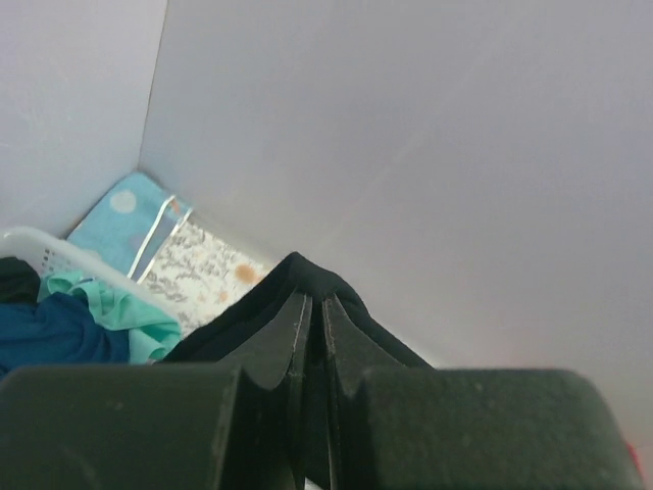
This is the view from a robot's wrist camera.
Operator: What's the camera's distance to the point at 377,88? I need it in cm.
Robot: Somewhere near 53.3cm.
Operator: From where this photo was taken, how far away is the point at 379,317? I need it in cm.
Robot: Somewhere near 83.5cm.
Operator: Let me know the depth of the point at 303,205. I need it in cm.
Robot: Maybe 70.2cm.
Operator: Between the point at 428,329 and the point at 165,350, which is at greater depth?
Robot: I'd go with the point at 428,329.
Operator: how far away is the point at 198,237 from the camera in this shot
I need it in cm.
Robot: I'd estimate 75.3cm.
Operator: Please report the distance between the lens and the point at 136,22. I need it in cm.
Robot: Estimated at 50.6cm.
